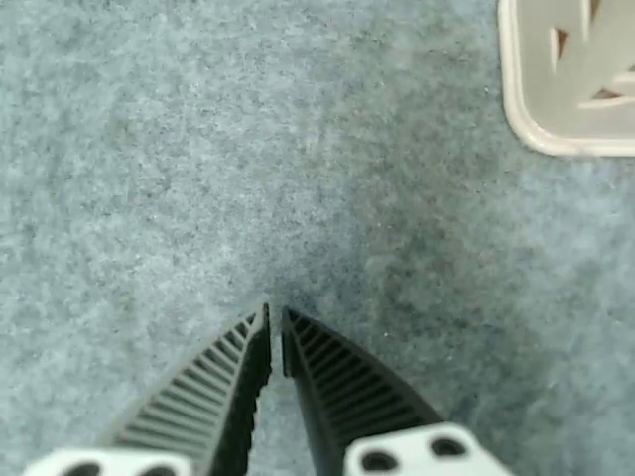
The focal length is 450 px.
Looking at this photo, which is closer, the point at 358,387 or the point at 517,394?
the point at 358,387

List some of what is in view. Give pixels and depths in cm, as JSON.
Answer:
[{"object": "basket", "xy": [556, 110], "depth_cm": 12.4}]

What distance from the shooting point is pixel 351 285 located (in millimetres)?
127

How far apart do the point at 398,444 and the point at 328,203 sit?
7.4 cm

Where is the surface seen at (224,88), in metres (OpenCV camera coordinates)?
(-0.028, -0.045, 0.136)

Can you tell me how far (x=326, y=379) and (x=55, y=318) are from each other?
0.08 m

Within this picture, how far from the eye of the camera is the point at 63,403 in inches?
4.79

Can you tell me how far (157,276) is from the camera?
0.13 meters

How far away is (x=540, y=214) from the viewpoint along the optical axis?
0.13m

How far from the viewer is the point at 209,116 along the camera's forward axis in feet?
0.44

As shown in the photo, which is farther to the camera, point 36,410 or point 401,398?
point 36,410

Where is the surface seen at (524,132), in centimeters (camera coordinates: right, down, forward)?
(6.1, -3.1, 13.3)

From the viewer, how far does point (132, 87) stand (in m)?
0.14

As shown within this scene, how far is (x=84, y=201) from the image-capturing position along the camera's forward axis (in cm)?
13.0

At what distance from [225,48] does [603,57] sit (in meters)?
0.10

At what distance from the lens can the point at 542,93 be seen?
12.6 centimetres

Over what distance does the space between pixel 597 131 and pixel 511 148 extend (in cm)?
2.2
